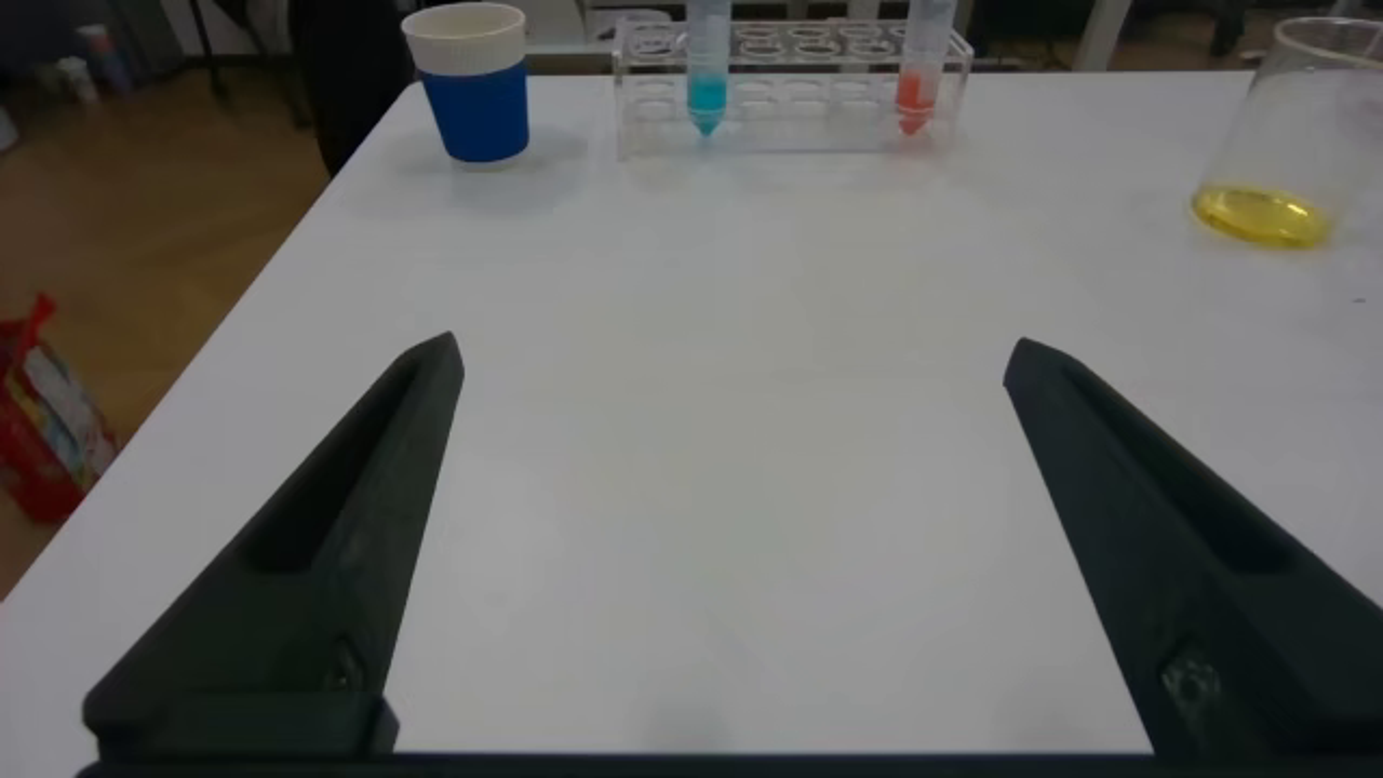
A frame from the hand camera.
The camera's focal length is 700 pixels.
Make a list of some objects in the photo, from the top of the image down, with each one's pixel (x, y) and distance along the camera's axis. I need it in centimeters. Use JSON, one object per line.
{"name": "plastic centrifuge tube", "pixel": [707, 44], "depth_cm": 45.0}
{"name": "plastic centrifuge tube", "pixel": [925, 46], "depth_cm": 45.4}
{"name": "blue and white cup", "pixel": [470, 57], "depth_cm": 42.4}
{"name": "clear test tube rack", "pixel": [807, 85], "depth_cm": 53.4}
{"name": "clear beaker", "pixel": [1306, 139], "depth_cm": 36.8}

